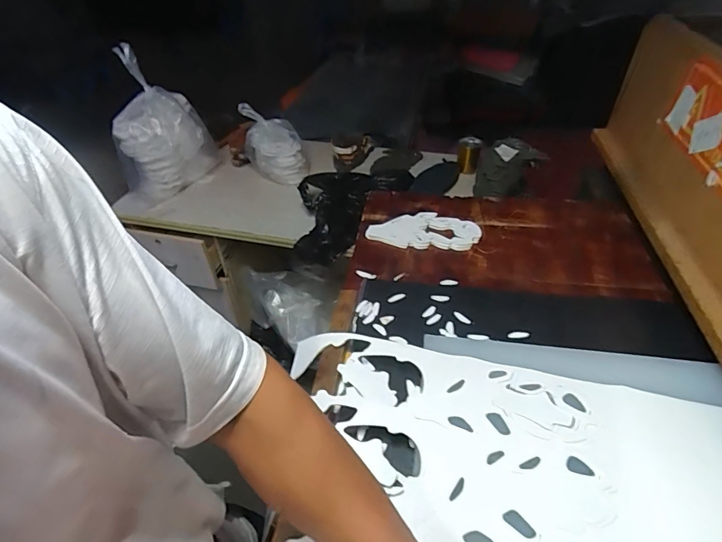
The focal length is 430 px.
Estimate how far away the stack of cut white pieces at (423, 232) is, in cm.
90.3
